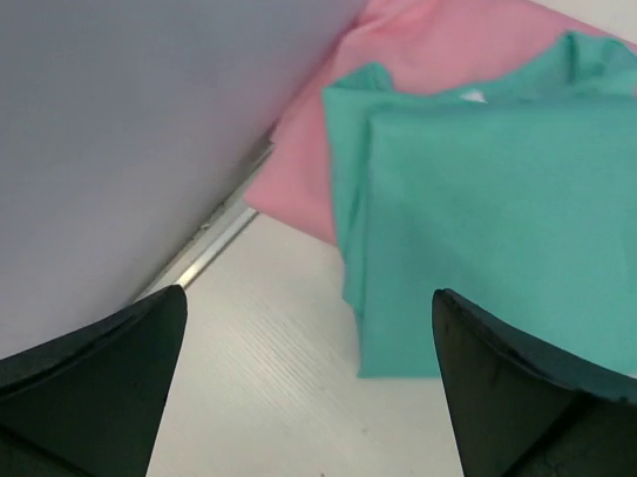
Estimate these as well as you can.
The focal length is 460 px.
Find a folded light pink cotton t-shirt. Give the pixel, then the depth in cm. x=422, y=62, 32.9 cm
